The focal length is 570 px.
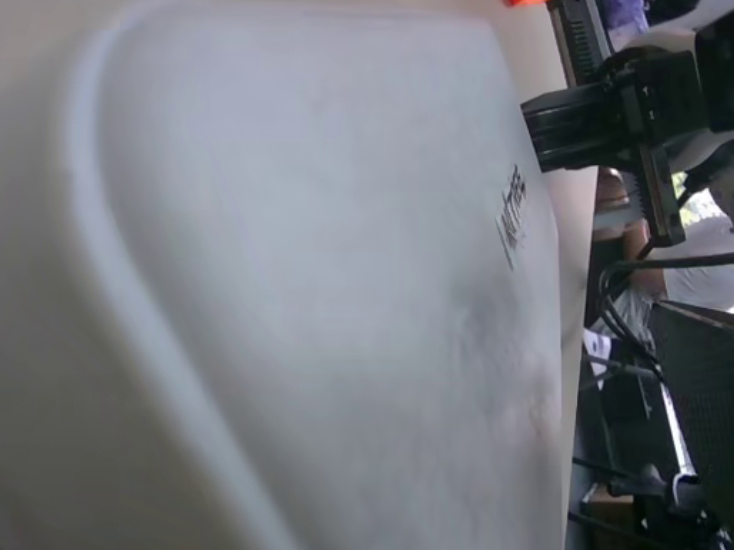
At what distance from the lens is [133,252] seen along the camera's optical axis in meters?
0.07

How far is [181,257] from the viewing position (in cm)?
6.6

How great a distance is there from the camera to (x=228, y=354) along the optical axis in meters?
0.07

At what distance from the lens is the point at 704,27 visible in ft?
0.68

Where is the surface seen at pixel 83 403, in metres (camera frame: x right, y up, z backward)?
(-0.033, -0.015, -0.066)

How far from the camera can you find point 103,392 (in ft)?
0.21

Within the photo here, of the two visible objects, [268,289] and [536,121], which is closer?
[268,289]

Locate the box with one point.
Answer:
(367, 294)

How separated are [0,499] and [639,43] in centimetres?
27.1

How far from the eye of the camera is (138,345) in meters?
0.07

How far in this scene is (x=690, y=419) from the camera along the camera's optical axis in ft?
0.27

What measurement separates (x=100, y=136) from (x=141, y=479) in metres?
0.04

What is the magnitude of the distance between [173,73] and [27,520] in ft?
0.19

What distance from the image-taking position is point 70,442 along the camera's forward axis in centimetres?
6.6

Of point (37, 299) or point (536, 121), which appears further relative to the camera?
point (536, 121)

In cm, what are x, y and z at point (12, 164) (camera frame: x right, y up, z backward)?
(-4.0, 1.3, -6.5)

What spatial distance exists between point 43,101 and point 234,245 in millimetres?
28
